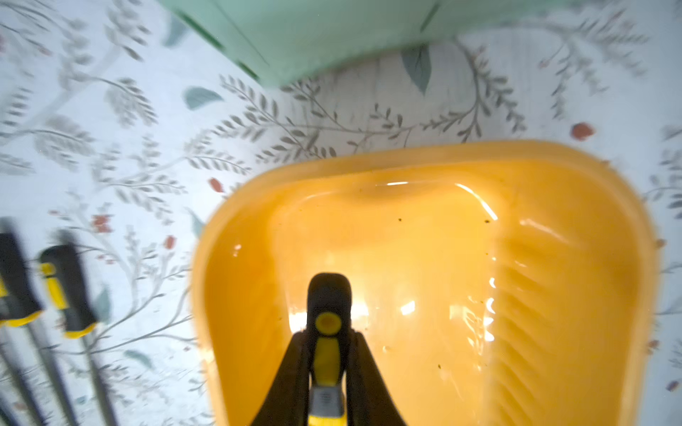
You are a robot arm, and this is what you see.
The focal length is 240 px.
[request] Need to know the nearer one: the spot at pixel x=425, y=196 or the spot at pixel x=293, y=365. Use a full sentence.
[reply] Of the spot at pixel x=425, y=196 and the spot at pixel x=293, y=365, the one in front from the camera's view is the spot at pixel x=293, y=365.
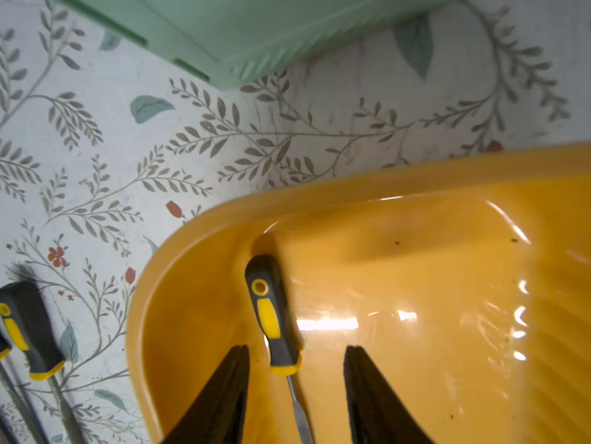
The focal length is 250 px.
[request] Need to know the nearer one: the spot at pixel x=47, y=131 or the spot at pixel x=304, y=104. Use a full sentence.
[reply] Of the spot at pixel x=47, y=131 and the spot at pixel x=304, y=104, the one in front from the camera's view is the spot at pixel x=304, y=104.
